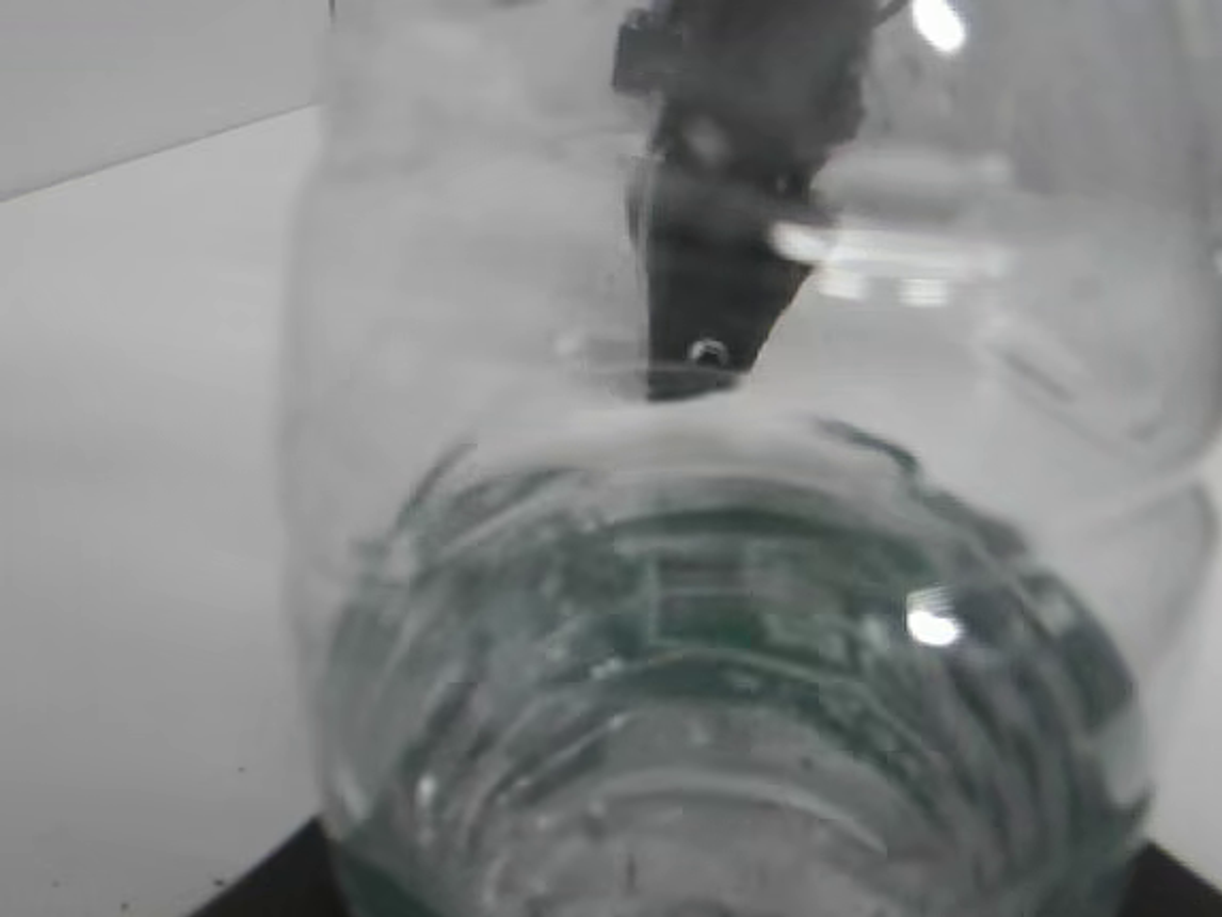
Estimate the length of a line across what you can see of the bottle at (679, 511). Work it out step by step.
Physical size ≈ 24.2 cm
Opposite edges: (286, 511), (1210, 511)
Size in pixels = 1210 - 286 = 924 px
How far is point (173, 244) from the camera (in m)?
0.40
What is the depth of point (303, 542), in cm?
24.4
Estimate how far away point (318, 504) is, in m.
0.26
